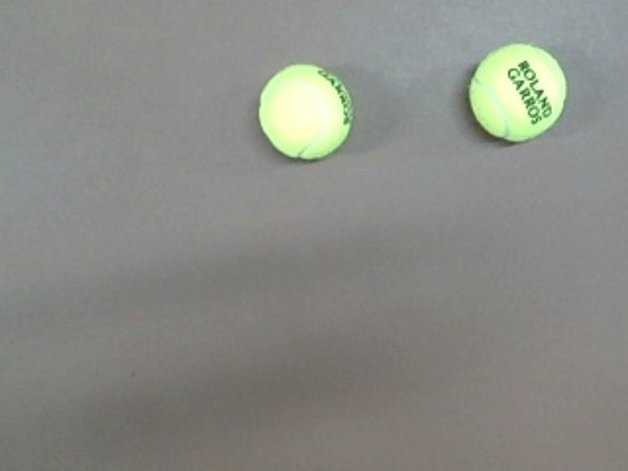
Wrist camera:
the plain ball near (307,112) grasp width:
0.07 m.
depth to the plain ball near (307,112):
0.53 m.
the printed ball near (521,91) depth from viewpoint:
0.53 m.
